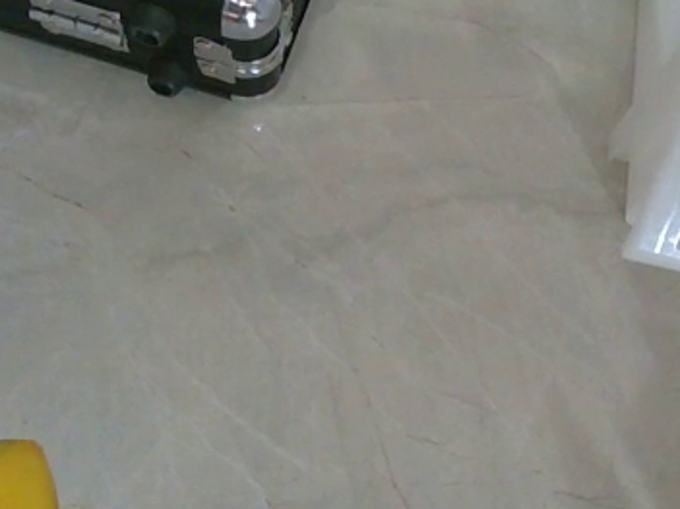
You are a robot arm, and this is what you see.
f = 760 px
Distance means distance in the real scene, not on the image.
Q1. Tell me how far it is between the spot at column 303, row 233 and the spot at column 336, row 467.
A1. About 8.2 centimeters.

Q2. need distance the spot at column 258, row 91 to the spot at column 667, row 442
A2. About 19.3 centimeters.

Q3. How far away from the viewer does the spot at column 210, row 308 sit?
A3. About 26.7 centimeters.

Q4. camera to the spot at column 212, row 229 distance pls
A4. About 27.7 centimeters.

